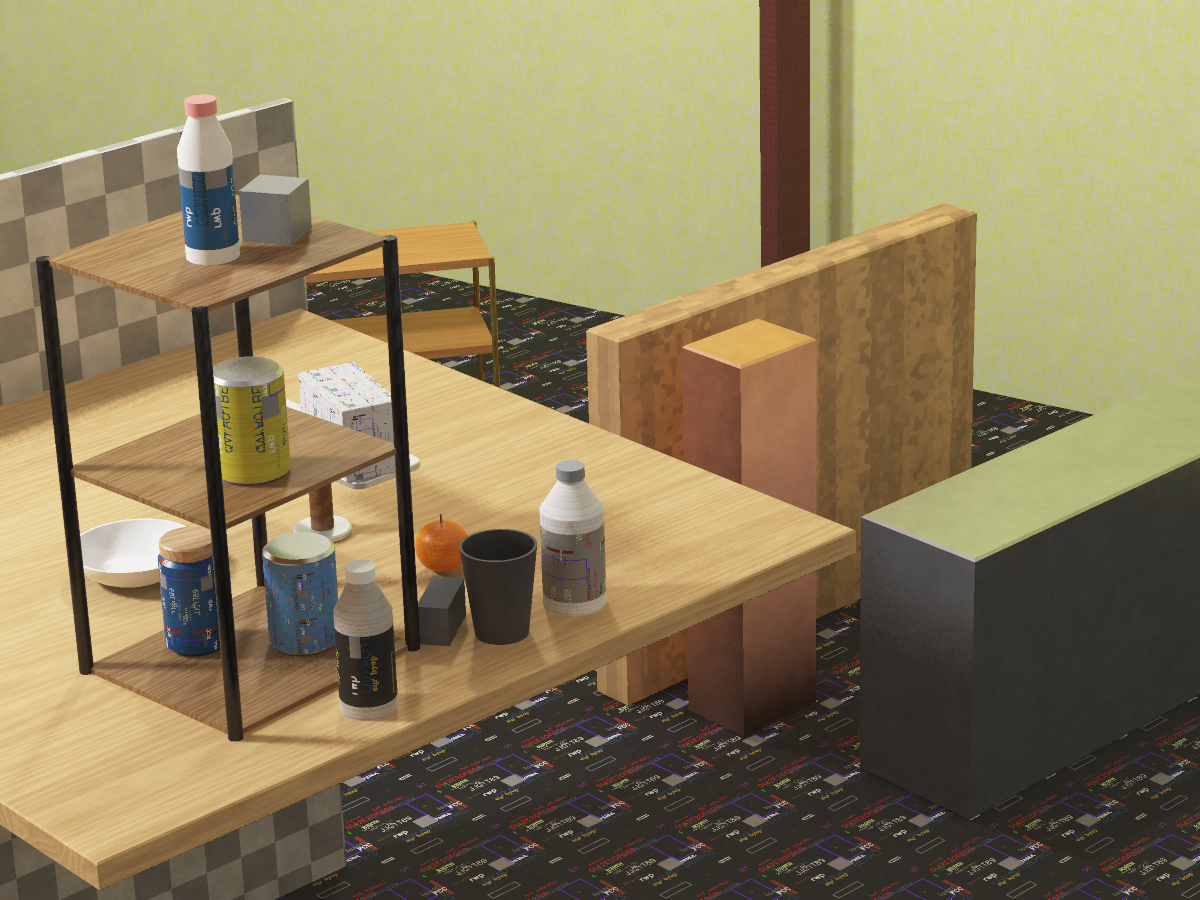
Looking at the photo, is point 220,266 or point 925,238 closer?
point 220,266

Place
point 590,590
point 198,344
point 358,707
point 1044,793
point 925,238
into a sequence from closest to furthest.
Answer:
1. point 198,344
2. point 358,707
3. point 590,590
4. point 1044,793
5. point 925,238

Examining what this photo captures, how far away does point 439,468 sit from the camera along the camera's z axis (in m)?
3.606

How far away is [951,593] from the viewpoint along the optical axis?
14.481 feet

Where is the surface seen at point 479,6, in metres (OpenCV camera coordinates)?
(-0.251, -0.924, 6.416)

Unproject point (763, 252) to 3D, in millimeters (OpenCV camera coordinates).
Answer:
(317, -383, 5966)

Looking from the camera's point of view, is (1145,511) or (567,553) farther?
(1145,511)

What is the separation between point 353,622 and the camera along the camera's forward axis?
2.996 meters

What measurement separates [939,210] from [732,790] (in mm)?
1108

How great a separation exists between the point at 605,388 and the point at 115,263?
179.7 cm

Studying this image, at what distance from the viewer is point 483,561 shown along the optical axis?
313.4cm

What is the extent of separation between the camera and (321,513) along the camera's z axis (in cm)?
342.5

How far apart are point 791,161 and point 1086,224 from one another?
1.878ft

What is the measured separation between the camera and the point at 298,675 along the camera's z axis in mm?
3118

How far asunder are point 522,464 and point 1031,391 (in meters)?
2.554

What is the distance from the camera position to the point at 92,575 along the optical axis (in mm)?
3301

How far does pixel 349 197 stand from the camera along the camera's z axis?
680.3 cm
